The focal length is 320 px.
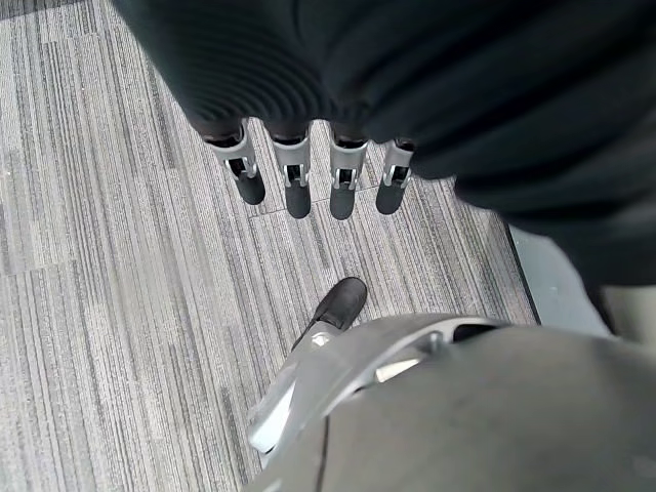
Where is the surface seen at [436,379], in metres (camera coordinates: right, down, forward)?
(0.032, 0.037, 0.103)

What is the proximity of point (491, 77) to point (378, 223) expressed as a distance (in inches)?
22.24

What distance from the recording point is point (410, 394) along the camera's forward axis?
0.344 feet

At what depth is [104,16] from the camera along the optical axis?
0.630 m

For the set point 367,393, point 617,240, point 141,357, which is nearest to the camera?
point 617,240

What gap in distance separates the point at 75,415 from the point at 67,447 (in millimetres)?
52

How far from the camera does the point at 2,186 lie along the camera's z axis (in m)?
0.583

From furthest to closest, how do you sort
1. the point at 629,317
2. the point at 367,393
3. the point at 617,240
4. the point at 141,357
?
1. the point at 141,357
2. the point at 367,393
3. the point at 629,317
4. the point at 617,240

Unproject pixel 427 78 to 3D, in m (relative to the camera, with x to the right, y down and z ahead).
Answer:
(0.015, -0.030, 0.052)

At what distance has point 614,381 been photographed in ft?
0.212

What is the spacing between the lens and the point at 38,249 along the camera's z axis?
573 mm

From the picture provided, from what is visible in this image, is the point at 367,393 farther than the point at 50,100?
No

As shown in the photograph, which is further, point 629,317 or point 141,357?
point 141,357

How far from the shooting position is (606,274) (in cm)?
7.7

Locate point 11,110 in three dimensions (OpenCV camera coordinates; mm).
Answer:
(-612, -293, 600)

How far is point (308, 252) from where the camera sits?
1.948 feet

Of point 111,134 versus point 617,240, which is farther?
point 111,134

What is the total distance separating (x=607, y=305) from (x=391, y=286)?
19.81 inches

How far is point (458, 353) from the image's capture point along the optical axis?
0.311 feet

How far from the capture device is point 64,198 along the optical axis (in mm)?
585

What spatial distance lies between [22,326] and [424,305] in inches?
27.89

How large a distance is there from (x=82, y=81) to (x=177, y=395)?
2.019 ft

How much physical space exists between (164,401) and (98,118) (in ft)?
1.753
